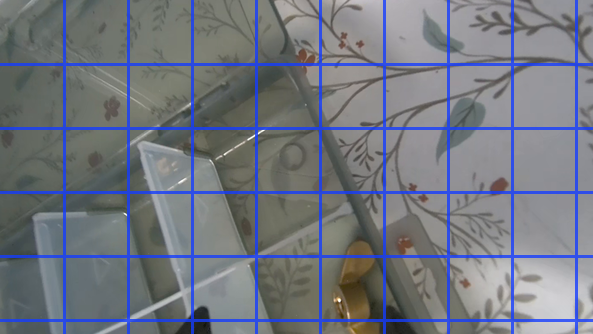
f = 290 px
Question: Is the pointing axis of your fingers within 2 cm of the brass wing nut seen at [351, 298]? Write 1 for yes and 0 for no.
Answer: 0

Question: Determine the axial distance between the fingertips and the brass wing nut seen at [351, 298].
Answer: 2.8 cm

